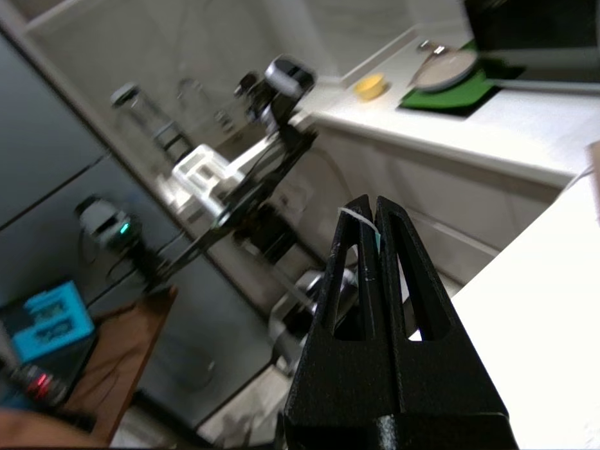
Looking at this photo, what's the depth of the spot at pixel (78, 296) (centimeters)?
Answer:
The spot at pixel (78, 296) sits about 125.4 cm away.
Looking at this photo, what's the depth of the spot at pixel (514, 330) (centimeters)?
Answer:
The spot at pixel (514, 330) sits about 55.9 cm away.
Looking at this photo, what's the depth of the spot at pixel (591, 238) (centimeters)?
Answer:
The spot at pixel (591, 238) sits about 59.5 cm away.
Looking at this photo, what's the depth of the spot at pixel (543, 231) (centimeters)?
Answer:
The spot at pixel (543, 231) sits about 65.1 cm away.
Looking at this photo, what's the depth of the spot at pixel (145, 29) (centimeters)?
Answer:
The spot at pixel (145, 29) sits about 175.6 cm away.
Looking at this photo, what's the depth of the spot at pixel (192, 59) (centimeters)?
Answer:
The spot at pixel (192, 59) sits about 187.6 cm away.
